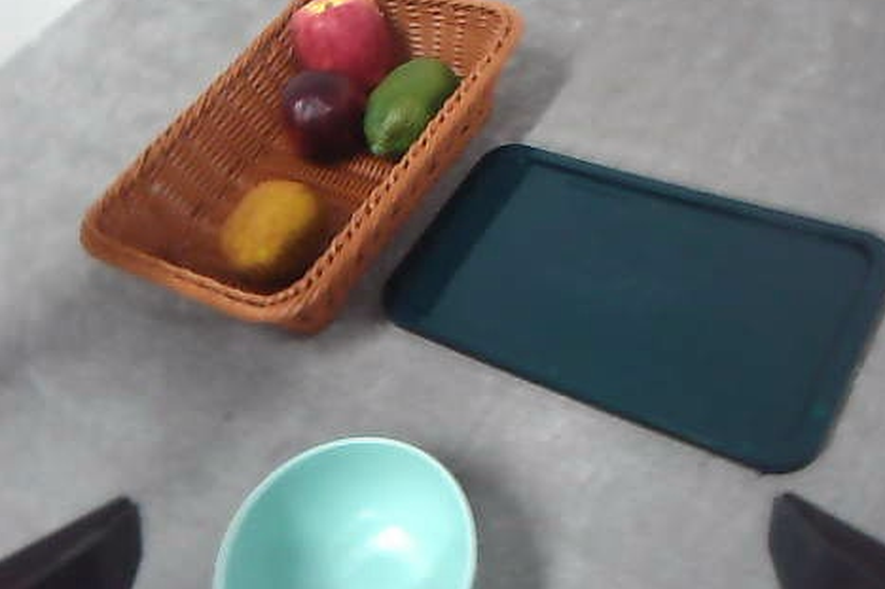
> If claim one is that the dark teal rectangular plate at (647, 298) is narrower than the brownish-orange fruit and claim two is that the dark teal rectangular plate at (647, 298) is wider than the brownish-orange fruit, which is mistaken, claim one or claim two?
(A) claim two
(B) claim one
B
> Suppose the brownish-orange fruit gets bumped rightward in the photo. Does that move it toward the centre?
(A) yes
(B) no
A
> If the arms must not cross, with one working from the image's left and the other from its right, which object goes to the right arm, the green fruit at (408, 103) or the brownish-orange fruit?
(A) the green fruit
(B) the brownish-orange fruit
A
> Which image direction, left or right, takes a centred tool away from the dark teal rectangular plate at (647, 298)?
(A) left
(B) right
A
